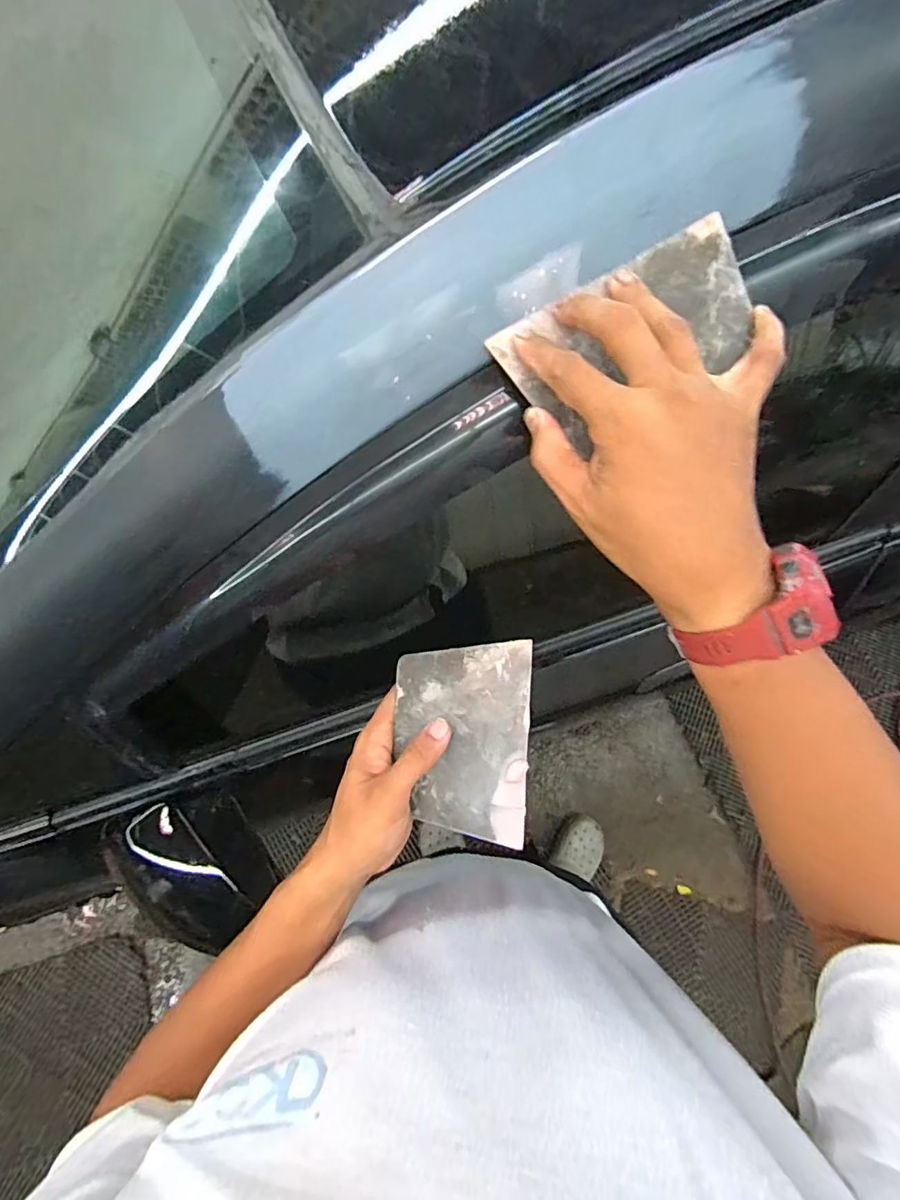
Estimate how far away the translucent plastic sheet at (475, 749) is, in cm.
39.9
